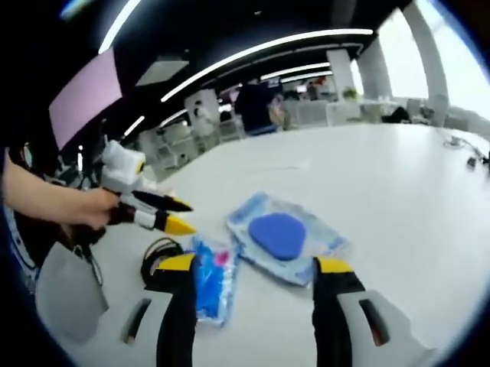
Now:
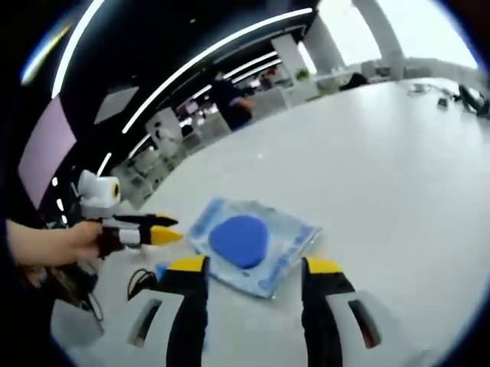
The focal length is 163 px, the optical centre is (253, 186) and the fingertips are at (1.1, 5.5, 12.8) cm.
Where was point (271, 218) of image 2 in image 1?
[311, 223]
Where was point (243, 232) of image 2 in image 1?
[283, 228]
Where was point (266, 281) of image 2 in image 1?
[302, 274]
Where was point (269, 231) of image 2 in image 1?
[307, 233]
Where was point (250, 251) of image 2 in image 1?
[288, 246]
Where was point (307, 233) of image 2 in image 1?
[340, 242]
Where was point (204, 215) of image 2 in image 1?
[248, 205]
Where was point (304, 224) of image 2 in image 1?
[338, 234]
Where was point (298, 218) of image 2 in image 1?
[334, 228]
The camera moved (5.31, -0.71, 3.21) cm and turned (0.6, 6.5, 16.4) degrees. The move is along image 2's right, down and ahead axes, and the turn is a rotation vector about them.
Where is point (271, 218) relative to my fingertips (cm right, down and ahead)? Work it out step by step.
In image 1: (311, 223)
Lens distortion: too large to triangulate
Depth ≈ 22.0 cm
Right of the camera = (x − centre x) × depth / focal length = (271 − 253) × 22.0 / 163 = 2.4 cm
Down from the camera = (y − centre y) × depth / focal length = (218 − 186) × 22.0 / 163 = 4.3 cm
From the fingertips = (right, down, depth) − fingertips = (2.4, 4.3, 22.0) − (1.1, 5.5, 12.8) = (1.3, -1.2, 9.2) cm
Is that point where the fingertips would close? no
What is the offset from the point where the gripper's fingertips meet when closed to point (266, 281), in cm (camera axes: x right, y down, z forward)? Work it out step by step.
In image 1: (302, 274)
Lens distortion: too large to triangulate
Depth ≈ 14.2 cm
Right of the camera ≈ 1.3 cm
Down from the camera ≈ 9.5 cm
From the fingertips = (right, down, depth) − fingertips = (1.3, 9.5, 14.2) − (1.1, 5.5, 12.8) = (0.2, 4.0, 1.4) cm
Is that point where the fingertips would close? no
